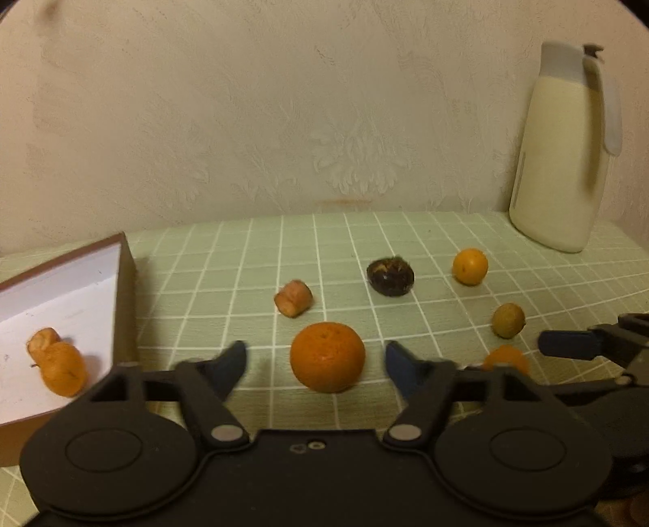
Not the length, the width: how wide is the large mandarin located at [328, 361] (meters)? I'd put it at 0.043 meters.
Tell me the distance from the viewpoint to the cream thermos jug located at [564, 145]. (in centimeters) Looks like 23.7 centimeters.
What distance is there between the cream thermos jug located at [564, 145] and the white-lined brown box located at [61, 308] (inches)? 23.1 inches
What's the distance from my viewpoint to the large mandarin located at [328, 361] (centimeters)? Around 15.7 centimeters.
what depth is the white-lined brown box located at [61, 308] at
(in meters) It's roughly 0.233 meters from the lens.
